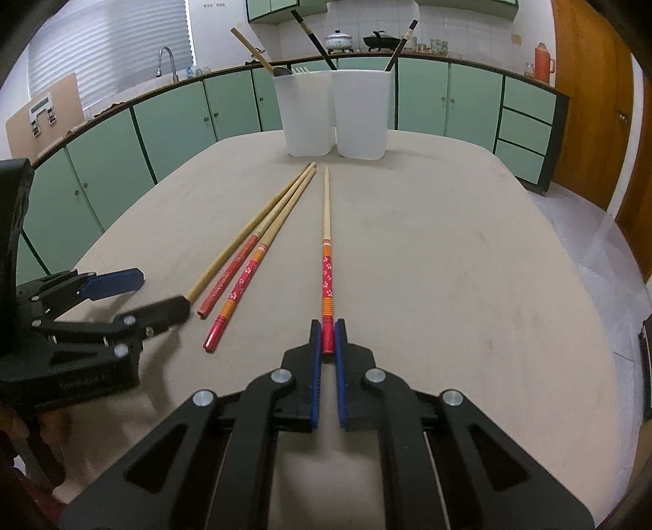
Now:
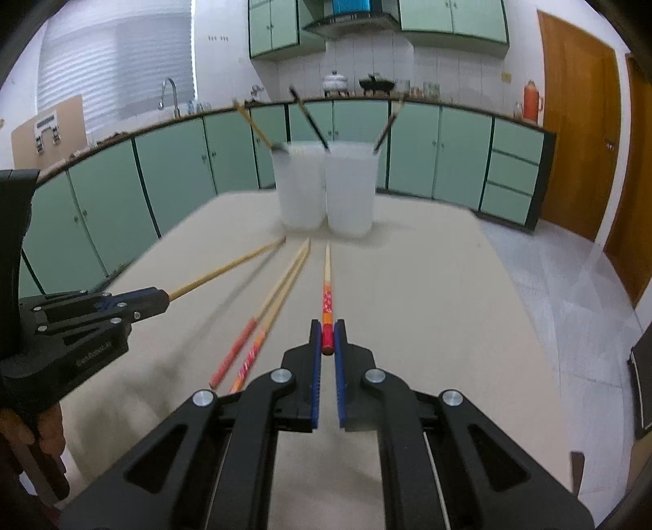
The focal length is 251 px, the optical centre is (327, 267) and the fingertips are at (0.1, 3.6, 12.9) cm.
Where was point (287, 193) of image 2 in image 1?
[293, 120]
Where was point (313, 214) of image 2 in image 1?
[321, 142]
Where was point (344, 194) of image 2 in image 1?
[355, 115]
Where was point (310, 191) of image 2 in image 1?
[317, 116]
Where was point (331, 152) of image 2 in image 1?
[339, 73]
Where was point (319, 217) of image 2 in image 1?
[327, 145]
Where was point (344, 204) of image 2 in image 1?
[355, 126]
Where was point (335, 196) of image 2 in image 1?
[345, 119]
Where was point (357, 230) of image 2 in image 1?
[369, 157]
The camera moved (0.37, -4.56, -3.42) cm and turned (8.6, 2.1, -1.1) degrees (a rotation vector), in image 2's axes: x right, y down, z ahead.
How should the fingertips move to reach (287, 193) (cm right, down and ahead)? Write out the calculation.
Same point in image 1: (293, 120)
Lens distortion: too large to triangulate
Depth by eye ≈ 34.8 cm
Right of the camera ≈ -5.7 cm
Down from the camera ≈ -10.7 cm
Offset = (right, down, depth) − fingertips = (-5.7, -10.7, 34.8) − (0.1, 3.6, 12.9) = (-5.8, -14.3, 21.9) cm
Between the fingers? no
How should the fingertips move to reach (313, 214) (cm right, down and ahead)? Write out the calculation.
Same point in image 1: (321, 142)
Lens distortion: too large to triangulate
Depth by eye ≈ 36.5 cm
Right of the camera = (x − centre x) × depth / focal length = (313 − 327) × 36.5 / 251 = -2.0 cm
Down from the camera = (y − centre y) × depth / focal length = (214 − 267) × 36.5 / 251 = -7.7 cm
Offset = (right, down, depth) − fingertips = (-2.0, -7.7, 36.5) − (0.1, 3.6, 12.9) = (-2.1, -11.3, 23.6) cm
Between the fingers? no
